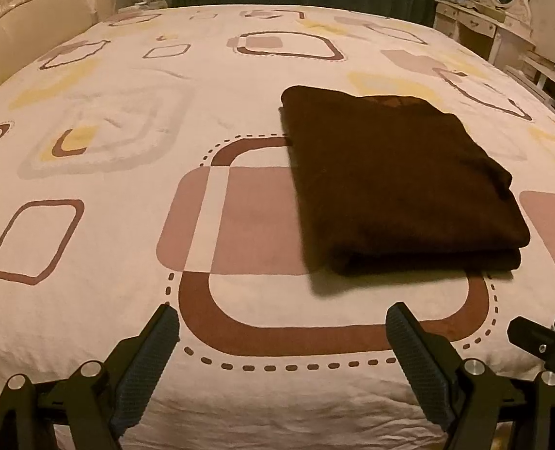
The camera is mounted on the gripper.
Prompt: How far into the scene is the spot at 222,85, counting from the camera?
a. 40.9 centimeters
b. 22.5 centimeters
Response: a

Prompt: Check which of the spot at 177,99 and the spot at 171,416 is farther from the camera.
a. the spot at 177,99
b. the spot at 171,416
Response: a

Prompt: What depth does the camera see the spot at 87,304 at?
a. 32.6 centimeters
b. 16.7 centimeters
Response: b

Prompt: The spot at 123,335 is how far from the camera?
a. 15.6 centimeters
b. 29.4 centimeters
Response: a

Prompt: nearer the camera? the spot at 413,134 or the spot at 168,438
a. the spot at 413,134
b. the spot at 168,438
Response: b

Prompt: Estimate the distance that separates the spot at 87,304 and the spot at 413,134.
a. 69.1 centimeters
b. 148.5 centimeters
c. 14.9 centimeters
d. 32.1 centimeters
Response: d

